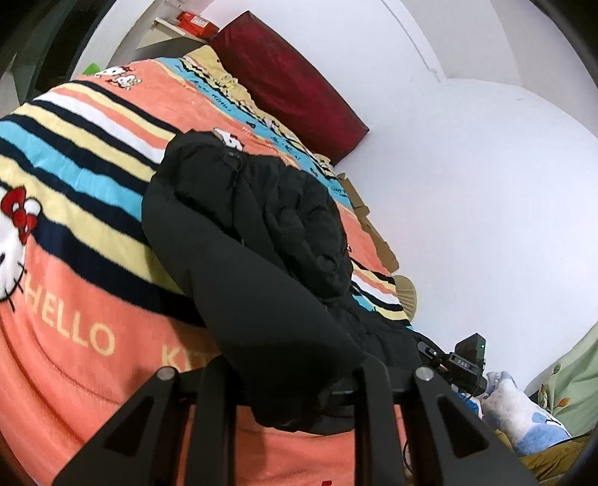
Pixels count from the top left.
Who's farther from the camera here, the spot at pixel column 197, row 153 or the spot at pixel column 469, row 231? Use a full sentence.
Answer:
Of the spot at pixel column 197, row 153 and the spot at pixel column 469, row 231, the camera is farther from the spot at pixel column 469, row 231.
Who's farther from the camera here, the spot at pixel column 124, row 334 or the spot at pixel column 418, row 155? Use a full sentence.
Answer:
Of the spot at pixel column 124, row 334 and the spot at pixel column 418, row 155, the camera is farther from the spot at pixel column 418, row 155.
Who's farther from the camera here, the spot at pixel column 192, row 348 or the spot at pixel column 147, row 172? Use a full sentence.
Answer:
Of the spot at pixel column 192, row 348 and the spot at pixel column 147, row 172, the camera is farther from the spot at pixel column 147, row 172.
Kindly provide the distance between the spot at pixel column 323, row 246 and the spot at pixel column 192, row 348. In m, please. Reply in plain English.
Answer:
Straight-line distance, the spot at pixel column 323, row 246 to the spot at pixel column 192, row 348: 0.229 m.
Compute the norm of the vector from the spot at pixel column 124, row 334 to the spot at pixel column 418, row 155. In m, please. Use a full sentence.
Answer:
Between the spot at pixel column 124, row 334 and the spot at pixel column 418, row 155, the distance is 1.701 m.
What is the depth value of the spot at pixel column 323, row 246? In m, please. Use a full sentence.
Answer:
Along the camera's viewing axis, the spot at pixel column 323, row 246 is 0.341 m out.
